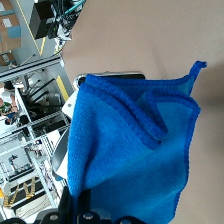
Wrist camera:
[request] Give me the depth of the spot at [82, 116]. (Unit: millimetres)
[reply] about 150 mm
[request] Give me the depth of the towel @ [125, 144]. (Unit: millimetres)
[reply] about 157 mm
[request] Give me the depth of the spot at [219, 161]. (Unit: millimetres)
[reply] about 545 mm
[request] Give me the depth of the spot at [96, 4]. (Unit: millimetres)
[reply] about 738 mm
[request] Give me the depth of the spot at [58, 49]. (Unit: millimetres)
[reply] about 1135 mm
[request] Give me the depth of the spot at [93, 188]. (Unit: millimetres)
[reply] about 156 mm
